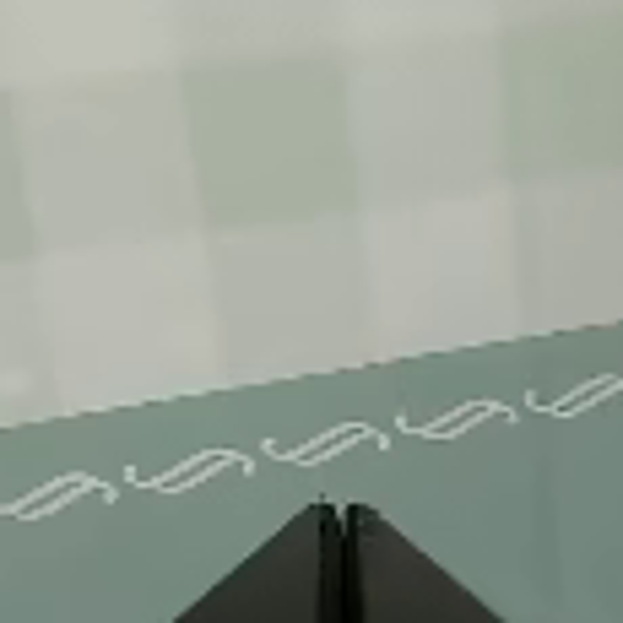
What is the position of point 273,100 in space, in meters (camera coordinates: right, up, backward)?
(-0.009, 0.051, -0.314)

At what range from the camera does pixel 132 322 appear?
31.5cm

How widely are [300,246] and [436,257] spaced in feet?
0.114

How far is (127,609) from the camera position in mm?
325

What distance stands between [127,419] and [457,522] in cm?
9.1

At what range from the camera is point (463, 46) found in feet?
1.052

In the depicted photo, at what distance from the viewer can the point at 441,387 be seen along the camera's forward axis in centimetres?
33.3

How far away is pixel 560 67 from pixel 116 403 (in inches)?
5.45

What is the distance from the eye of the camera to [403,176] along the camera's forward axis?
0.323m

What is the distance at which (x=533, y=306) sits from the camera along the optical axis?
33.5 cm

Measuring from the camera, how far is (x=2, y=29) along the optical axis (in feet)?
0.981

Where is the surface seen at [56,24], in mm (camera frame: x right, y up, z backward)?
(-58, 65, -301)

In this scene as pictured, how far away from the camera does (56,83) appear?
0.994 ft

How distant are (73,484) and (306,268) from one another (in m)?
0.078

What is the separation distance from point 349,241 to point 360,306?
0.65 inches

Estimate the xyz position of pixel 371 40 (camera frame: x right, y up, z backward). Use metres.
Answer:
(0.014, 0.065, -0.316)

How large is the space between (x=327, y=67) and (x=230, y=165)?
0.109 ft

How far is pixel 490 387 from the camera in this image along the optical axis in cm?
33.6
